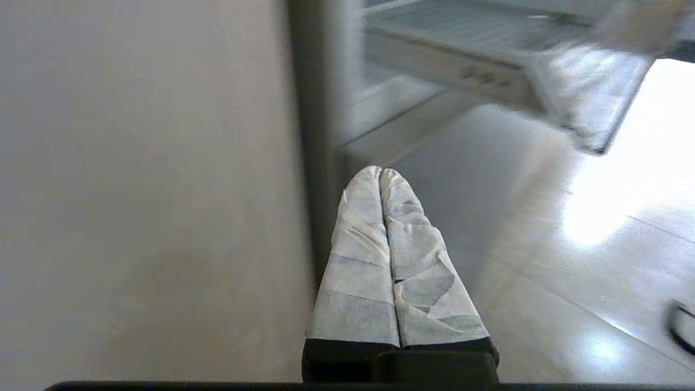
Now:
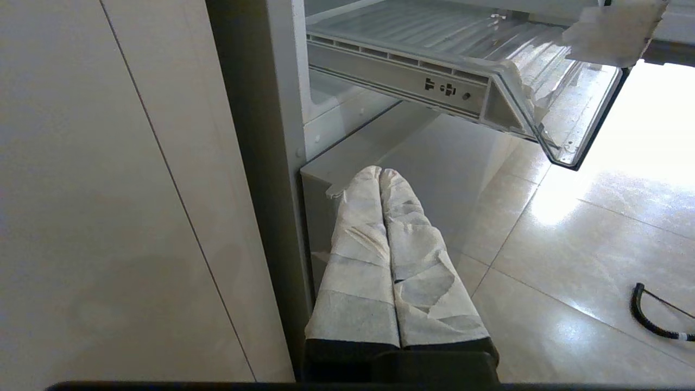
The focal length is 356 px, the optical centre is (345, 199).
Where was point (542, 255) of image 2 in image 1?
[572, 264]
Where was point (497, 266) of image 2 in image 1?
[526, 272]
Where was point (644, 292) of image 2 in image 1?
[678, 309]
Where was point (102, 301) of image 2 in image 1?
[166, 249]
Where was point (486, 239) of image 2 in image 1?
[515, 244]
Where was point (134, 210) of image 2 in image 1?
[198, 172]
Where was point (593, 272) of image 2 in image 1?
[627, 286]
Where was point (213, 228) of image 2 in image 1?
[260, 198]
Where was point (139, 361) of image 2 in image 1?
[189, 311]
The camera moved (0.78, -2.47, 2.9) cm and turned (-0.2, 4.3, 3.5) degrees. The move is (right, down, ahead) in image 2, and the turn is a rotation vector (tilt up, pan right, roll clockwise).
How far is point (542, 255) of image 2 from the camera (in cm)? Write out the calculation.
Match in image 1: (572, 264)
Lens distortion: small
With the camera's turn undone = (572, 264) rotated by (0.2, -4.3, -3.5) degrees = (539, 247)
Parallax in y = 247 - 255 = -8 px, too small to triangulate
Estimated depth ≈ 133.0 cm
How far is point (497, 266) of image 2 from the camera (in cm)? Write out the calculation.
Match in image 1: (526, 272)
Lens distortion: small
With the camera's turn undone = (526, 272) rotated by (0.2, -4.3, -3.5) degrees = (497, 258)
Parallax in y = 258 - 266 = -8 px, too small to triangulate
Estimated depth ≈ 128.7 cm
